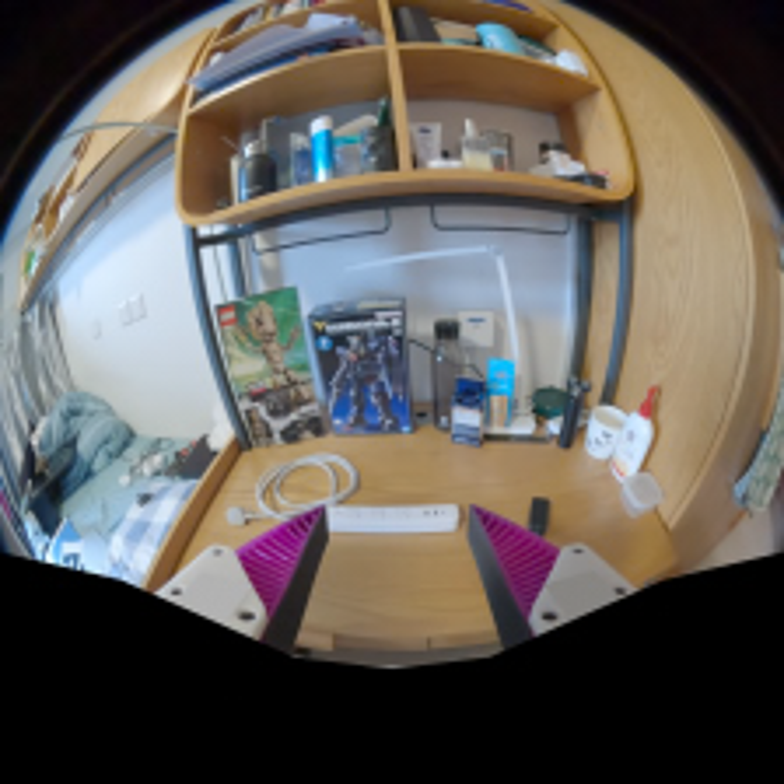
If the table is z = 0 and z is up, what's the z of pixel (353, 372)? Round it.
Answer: Its height is 17cm.
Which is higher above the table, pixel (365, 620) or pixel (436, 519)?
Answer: Pixel (436, 519) is higher.
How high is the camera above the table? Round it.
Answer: The camera is at 43cm.
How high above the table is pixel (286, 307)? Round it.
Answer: Its height is 32cm.
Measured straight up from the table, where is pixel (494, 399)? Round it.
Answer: Its height is 9cm.
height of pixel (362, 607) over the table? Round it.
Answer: It's 0cm up.
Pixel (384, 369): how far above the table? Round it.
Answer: Its height is 17cm.
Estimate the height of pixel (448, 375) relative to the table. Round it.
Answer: It's 15cm up.
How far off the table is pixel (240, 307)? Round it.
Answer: Its height is 34cm.
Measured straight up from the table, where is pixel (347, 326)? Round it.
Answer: Its height is 27cm.
